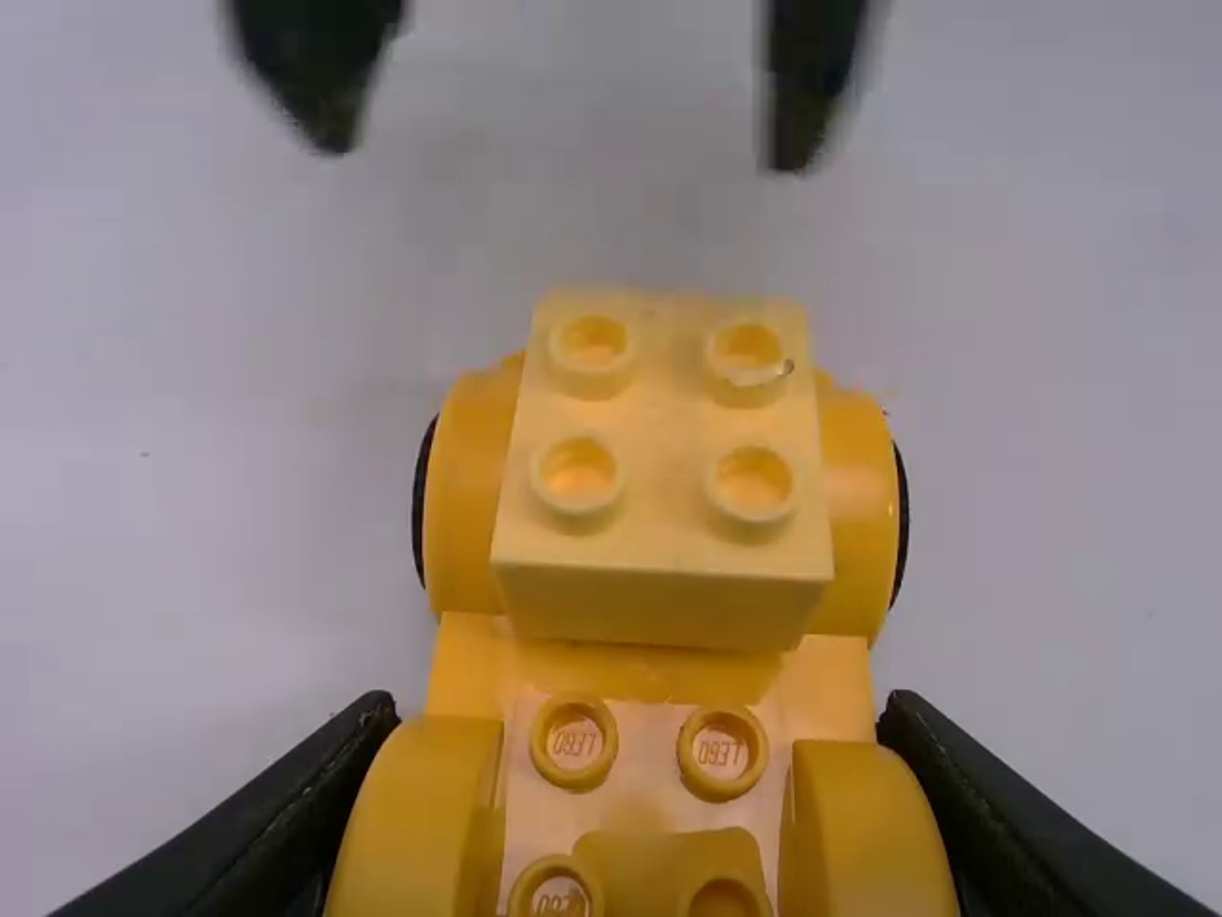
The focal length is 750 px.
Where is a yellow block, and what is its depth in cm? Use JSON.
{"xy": [663, 507], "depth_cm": 7.2}
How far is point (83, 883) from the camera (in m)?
0.09
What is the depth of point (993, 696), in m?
0.10
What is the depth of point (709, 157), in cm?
16.3
